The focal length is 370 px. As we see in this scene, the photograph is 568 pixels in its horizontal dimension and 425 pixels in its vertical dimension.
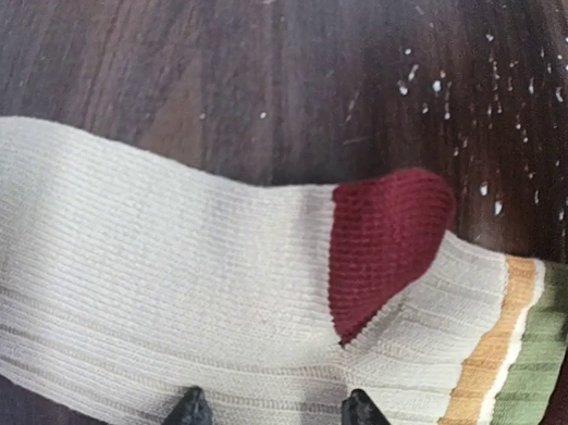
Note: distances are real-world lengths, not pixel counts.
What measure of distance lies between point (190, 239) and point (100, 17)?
8.1 cm

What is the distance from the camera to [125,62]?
10.0 cm

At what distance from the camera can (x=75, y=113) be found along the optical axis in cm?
9.6

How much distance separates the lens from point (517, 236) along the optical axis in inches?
4.73

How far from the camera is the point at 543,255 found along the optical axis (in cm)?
12.3

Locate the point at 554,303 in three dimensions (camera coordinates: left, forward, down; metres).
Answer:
(-0.105, 0.113, 0.035)

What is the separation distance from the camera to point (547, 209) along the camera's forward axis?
0.410 feet

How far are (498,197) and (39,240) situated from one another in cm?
15.1

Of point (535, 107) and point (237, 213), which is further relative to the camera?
point (535, 107)

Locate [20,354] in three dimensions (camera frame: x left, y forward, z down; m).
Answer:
(0.076, 0.082, 0.041)

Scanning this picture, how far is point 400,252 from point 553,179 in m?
0.097

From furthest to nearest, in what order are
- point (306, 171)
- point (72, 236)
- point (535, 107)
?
point (535, 107) > point (306, 171) > point (72, 236)

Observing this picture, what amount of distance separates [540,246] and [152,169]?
0.471 feet

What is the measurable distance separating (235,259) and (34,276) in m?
0.057

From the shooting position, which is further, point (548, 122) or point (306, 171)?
point (548, 122)

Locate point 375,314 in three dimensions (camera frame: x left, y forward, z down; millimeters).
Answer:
(-26, 99, 29)

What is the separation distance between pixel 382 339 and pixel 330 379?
1.9 centimetres

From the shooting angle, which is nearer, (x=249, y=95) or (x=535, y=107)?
(x=249, y=95)

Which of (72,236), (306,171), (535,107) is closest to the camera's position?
(72,236)

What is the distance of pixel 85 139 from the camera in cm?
9.1

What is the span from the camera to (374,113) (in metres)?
0.113

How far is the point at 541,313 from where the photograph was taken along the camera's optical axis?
0.365ft

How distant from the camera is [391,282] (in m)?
0.090
